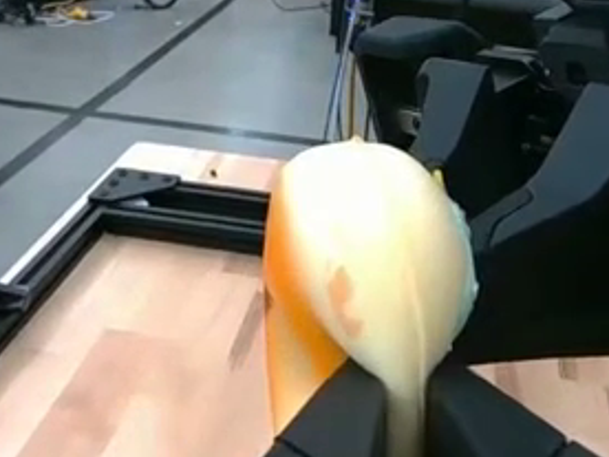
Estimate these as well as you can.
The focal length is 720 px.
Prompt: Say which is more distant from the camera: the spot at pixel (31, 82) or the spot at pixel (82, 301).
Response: The spot at pixel (31, 82).

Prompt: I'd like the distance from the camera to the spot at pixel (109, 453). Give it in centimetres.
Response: 39.6 cm.

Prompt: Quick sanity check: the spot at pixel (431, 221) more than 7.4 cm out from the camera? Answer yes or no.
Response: Yes.

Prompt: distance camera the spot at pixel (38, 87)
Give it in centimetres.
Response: 343.5 cm.

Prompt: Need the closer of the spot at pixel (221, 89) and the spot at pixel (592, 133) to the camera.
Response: The spot at pixel (592, 133).

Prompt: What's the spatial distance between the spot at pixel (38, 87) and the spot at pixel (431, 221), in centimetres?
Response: 361.6 cm.

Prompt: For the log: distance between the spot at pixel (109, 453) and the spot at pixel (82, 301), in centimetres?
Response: 14.8 cm.

